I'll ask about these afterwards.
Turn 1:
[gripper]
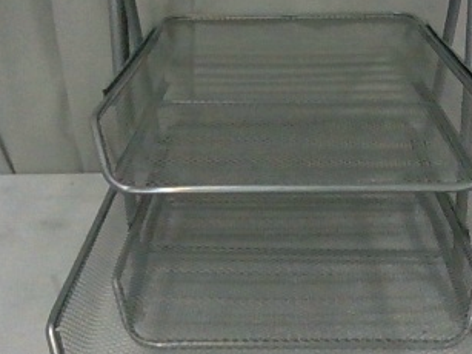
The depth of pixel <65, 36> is 25.9 inches.
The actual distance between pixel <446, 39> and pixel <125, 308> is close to 14.4 inches.
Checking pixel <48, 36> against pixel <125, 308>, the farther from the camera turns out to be pixel <48, 36>.
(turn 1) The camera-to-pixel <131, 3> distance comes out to 21.4 inches.
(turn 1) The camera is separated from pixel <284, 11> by 25.9 inches.
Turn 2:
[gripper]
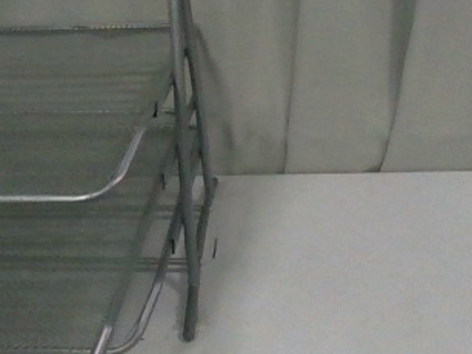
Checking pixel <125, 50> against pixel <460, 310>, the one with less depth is pixel <460, 310>.
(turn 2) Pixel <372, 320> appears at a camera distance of 19.8 inches.
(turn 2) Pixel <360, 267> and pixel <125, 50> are 13.1 inches apart.
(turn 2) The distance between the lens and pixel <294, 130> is 28.1 inches.
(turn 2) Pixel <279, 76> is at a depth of 27.0 inches.
